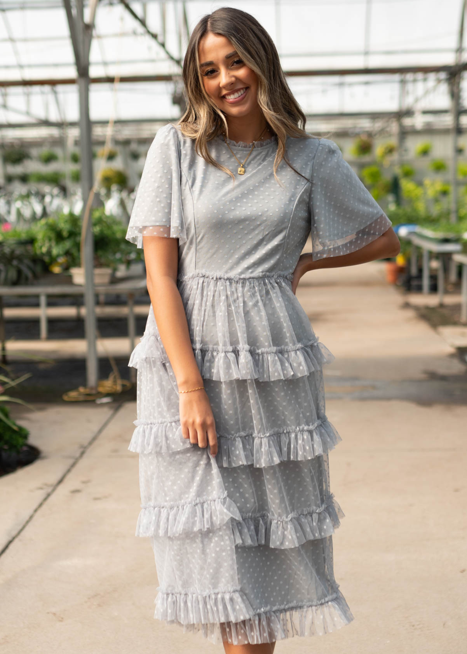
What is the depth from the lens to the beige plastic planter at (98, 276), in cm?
521.9
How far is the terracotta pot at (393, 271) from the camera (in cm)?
1089.1
